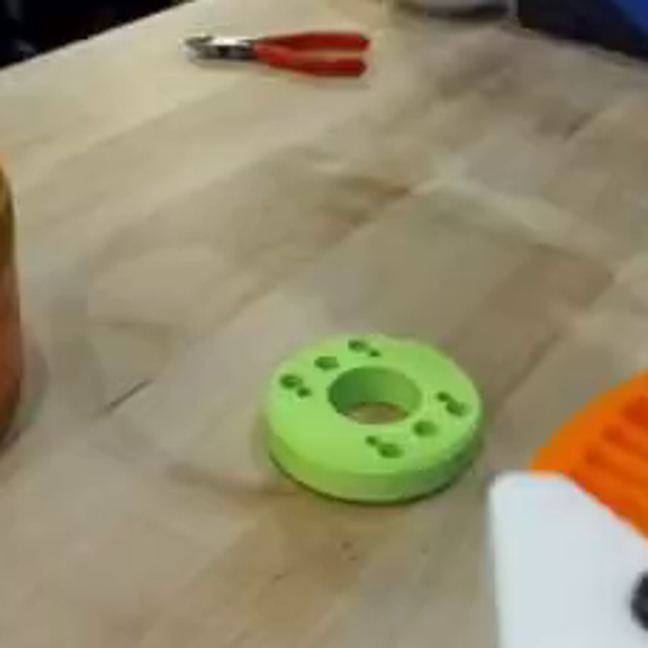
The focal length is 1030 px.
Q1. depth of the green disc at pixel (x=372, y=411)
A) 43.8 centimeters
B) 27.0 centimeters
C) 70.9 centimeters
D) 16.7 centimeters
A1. A

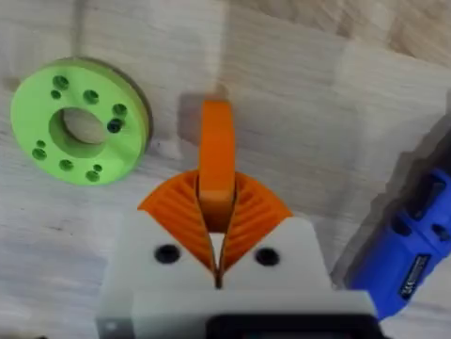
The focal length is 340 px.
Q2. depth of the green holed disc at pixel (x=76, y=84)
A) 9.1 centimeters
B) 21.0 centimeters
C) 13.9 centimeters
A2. B

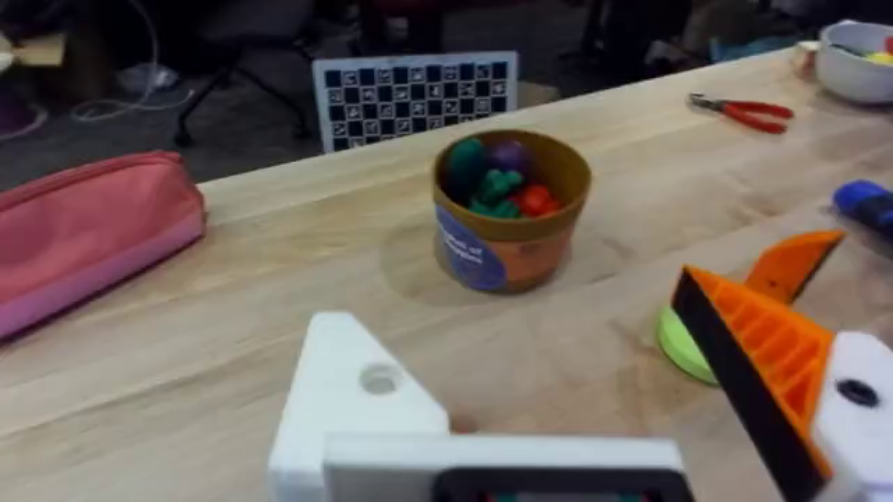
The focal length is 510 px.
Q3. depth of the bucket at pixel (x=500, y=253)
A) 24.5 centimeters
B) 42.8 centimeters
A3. B

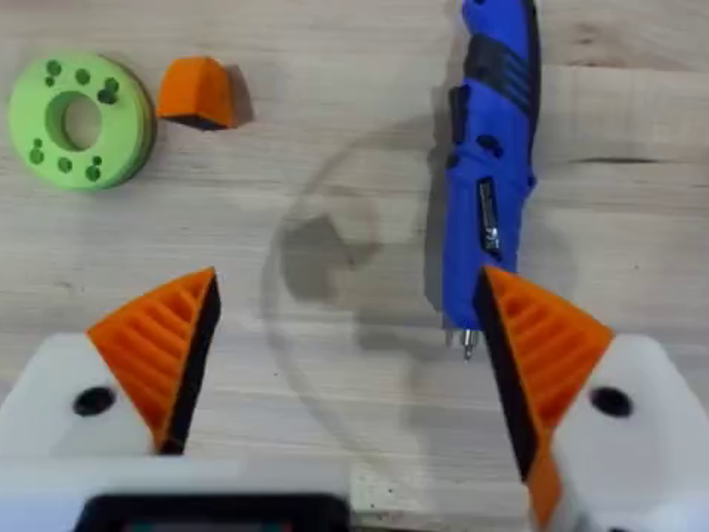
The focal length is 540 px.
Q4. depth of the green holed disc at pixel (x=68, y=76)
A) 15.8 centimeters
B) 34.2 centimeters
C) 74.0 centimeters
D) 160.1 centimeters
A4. B

